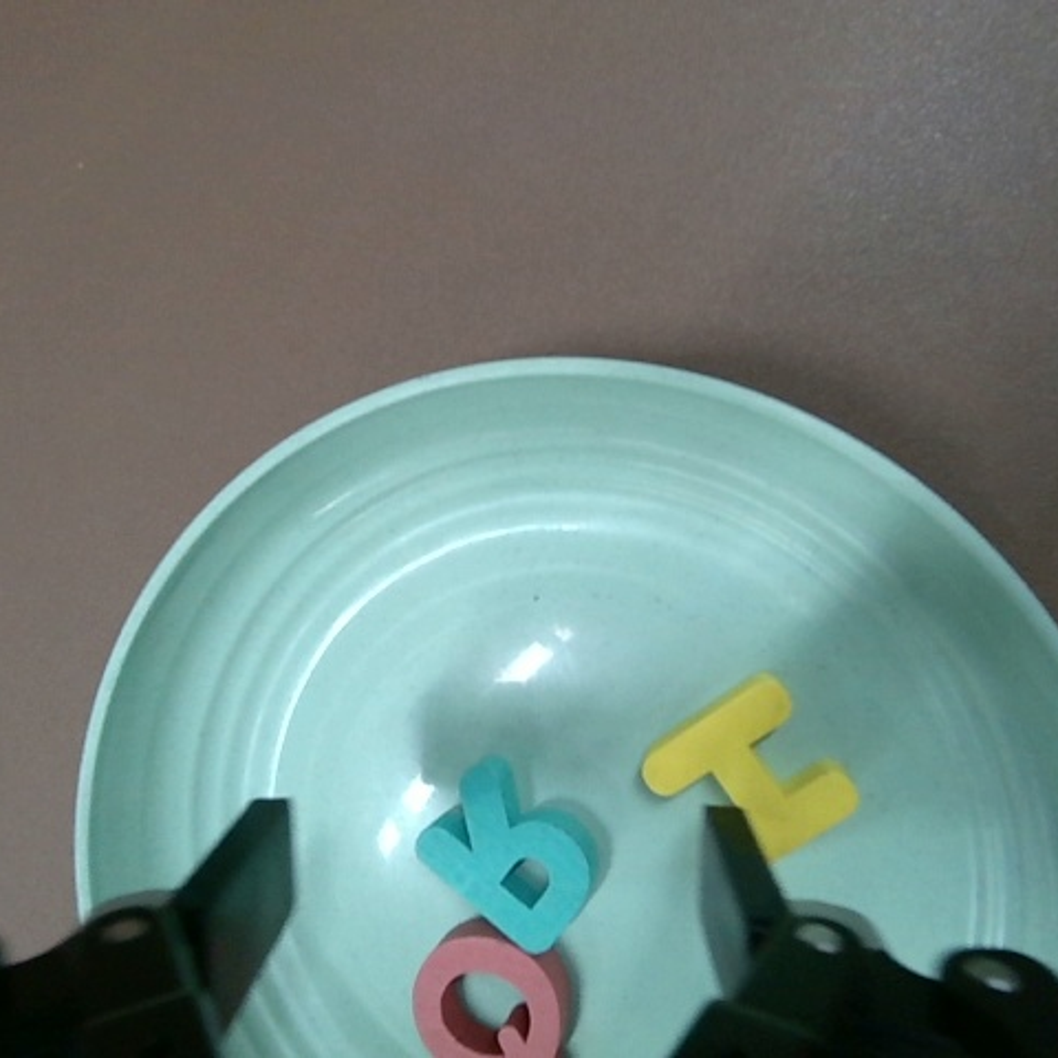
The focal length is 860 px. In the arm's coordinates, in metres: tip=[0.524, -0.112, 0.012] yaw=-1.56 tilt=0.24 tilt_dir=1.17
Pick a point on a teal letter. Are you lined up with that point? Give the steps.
Teal letter: pixel (512, 854)
Where the gripper would land: (510, 845)
Offset right in the picture: about 0.000 m
Offset up in the picture: about -0.002 m
Picture right, in the arm's axes = (cos(yaw), sin(yaw)) = (cos(-1.56), sin(-1.56)) = (0.011, -1.000)
Picture up, in the arm's axes = (-sin(yaw), cos(yaw)) = (1.000, 0.011)
Move = offset right * picture right + offset up * picture up = 0.000 * (0.011, -1.000) + (-0.002) * (1.000, 0.011) = (-0.002, 0.000) m
Goal = tip + move = (0.524, -0.112) + (-0.002, 0.000) = (0.522, -0.112) m
Length of the move = sqrt((-0.002)^2 + 0.000^2) = 0.002 m
Lined up (within 0.02 m)? 0.002 < 0.02, so yes
